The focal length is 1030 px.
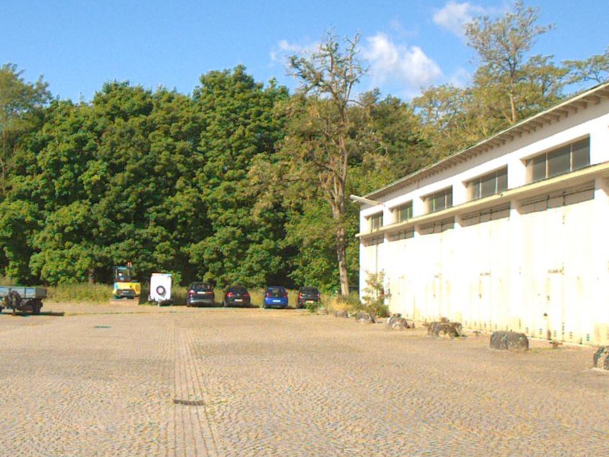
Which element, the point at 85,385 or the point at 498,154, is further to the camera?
the point at 498,154

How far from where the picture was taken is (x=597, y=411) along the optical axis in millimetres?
12485

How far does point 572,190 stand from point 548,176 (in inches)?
72.6

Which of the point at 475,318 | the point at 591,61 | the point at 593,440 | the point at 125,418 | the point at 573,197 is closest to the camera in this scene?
the point at 593,440

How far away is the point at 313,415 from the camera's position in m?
12.5

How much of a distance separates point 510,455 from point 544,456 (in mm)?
290

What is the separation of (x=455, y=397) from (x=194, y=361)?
8.80m

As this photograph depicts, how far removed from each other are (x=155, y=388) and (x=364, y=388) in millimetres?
3265

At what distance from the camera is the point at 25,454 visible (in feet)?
30.5

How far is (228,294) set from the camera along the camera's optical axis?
69.5 metres

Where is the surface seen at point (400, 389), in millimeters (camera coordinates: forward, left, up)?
(15298, -1396, -2250)

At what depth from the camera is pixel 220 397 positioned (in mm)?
15067

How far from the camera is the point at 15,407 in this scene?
12.9 m

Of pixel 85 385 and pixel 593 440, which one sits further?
pixel 85 385

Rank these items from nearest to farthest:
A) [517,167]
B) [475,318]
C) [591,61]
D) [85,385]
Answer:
[85,385] < [517,167] < [475,318] < [591,61]

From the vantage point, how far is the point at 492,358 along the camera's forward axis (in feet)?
69.6

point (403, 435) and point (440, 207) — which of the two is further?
point (440, 207)

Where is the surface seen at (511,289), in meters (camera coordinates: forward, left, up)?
(30.60, -5.96, -1.70)

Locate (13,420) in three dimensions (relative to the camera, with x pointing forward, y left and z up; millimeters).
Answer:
(11601, 3360, -2105)

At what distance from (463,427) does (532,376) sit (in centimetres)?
636

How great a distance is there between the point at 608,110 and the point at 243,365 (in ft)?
33.6

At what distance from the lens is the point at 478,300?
1353 inches

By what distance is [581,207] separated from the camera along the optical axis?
85.5 feet
